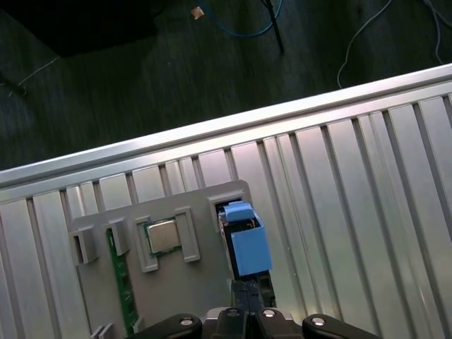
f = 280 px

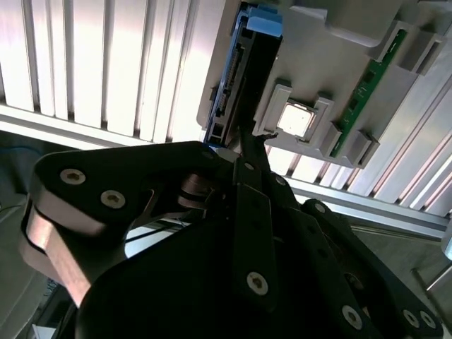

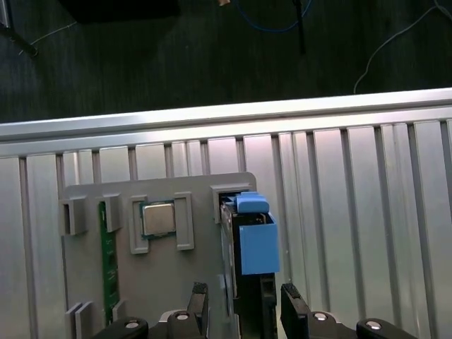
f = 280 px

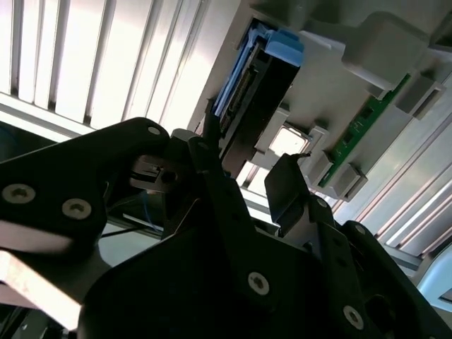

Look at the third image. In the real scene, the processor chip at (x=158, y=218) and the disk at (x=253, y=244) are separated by 162 mm, point to point.
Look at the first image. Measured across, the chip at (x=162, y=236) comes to 32 mm.
